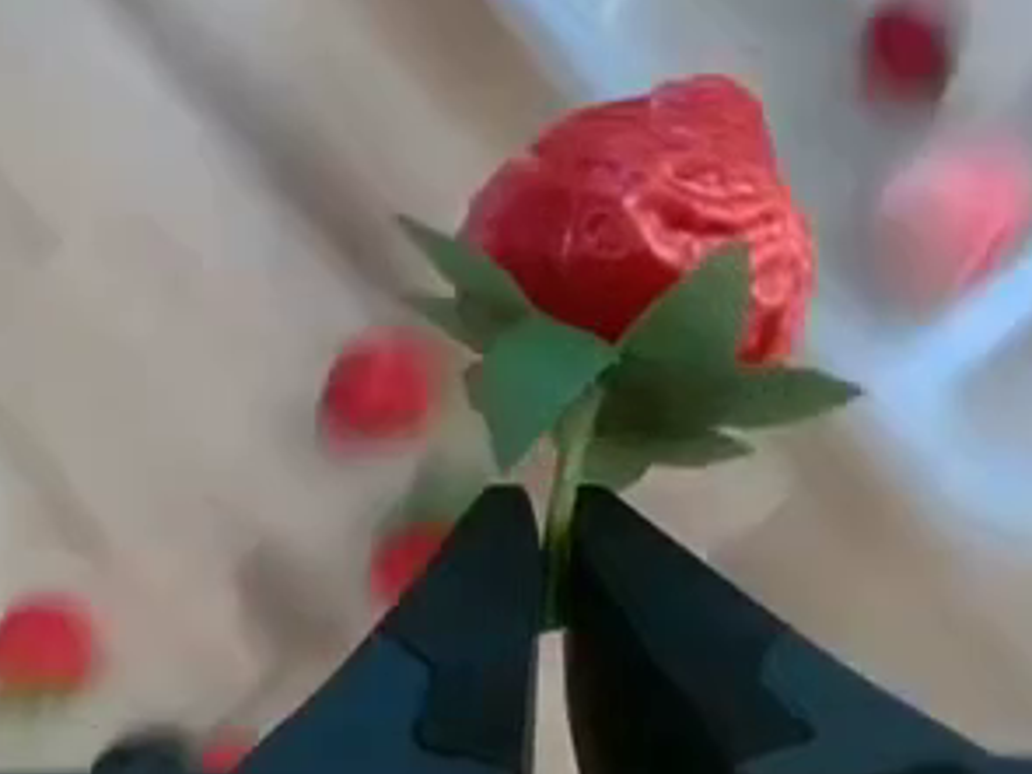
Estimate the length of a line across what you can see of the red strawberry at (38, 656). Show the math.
Actual size ≈ 2.4 cm
Opposite edges: (38, 597), (38, 695)
Size in the image = 695 - 597 = 98 px
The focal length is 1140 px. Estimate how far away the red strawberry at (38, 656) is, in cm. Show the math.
Distance = focal length × actual size / size in the image = 1140 × 2.4 / 98 = 27.9 cm
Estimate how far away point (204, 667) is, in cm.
27.9
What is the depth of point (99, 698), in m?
0.28
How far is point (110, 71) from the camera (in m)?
0.29
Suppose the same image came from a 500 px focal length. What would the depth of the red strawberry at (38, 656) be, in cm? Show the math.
Distance = focal length × actual size / size in the image = 500 × 2.4 / 98 = 12.2 cm
